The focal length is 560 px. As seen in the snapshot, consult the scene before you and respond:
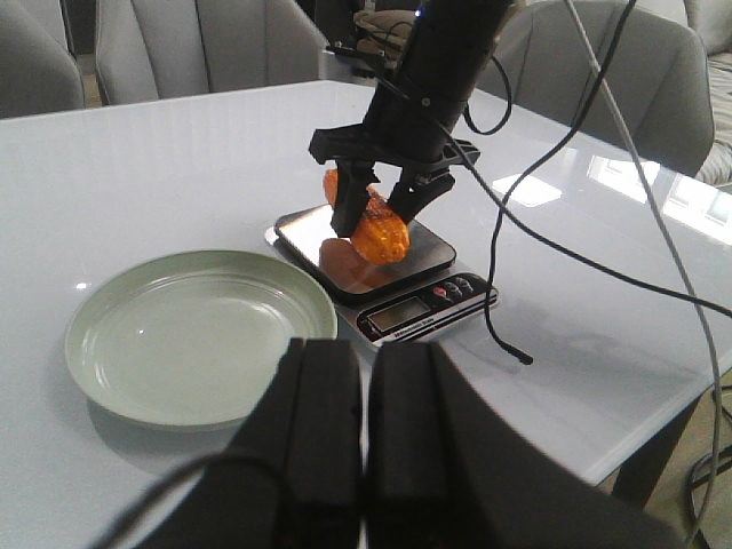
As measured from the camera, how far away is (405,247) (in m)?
0.475

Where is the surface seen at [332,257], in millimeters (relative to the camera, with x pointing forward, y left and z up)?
(505, 31, -8)

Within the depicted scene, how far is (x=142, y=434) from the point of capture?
0.376m

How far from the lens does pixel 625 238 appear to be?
2.191 ft

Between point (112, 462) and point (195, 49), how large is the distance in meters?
1.017

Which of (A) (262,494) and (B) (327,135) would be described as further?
(B) (327,135)

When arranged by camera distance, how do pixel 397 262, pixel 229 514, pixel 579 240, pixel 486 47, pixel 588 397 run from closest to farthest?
pixel 229 514
pixel 486 47
pixel 588 397
pixel 397 262
pixel 579 240

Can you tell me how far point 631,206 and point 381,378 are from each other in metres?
0.732

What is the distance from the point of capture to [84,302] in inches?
17.23

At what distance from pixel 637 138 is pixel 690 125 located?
9.2 centimetres

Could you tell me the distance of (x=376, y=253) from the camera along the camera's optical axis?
470 millimetres

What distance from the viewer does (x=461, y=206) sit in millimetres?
694

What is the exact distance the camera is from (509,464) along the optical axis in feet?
0.231

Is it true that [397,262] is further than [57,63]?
No

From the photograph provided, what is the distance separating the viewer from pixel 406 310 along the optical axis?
1.563ft

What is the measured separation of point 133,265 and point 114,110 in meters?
0.417

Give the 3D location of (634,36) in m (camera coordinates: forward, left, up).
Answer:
(1.043, -0.493, 0.393)

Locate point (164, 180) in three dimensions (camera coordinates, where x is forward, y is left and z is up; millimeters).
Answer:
(680, 245, 83)

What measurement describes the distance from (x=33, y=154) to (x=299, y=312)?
45.6cm

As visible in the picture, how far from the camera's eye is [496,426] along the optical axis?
0.260 ft

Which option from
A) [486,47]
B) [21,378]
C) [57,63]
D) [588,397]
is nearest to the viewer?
[486,47]

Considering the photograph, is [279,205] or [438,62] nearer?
[438,62]

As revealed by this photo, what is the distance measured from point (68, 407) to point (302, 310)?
0.183 metres
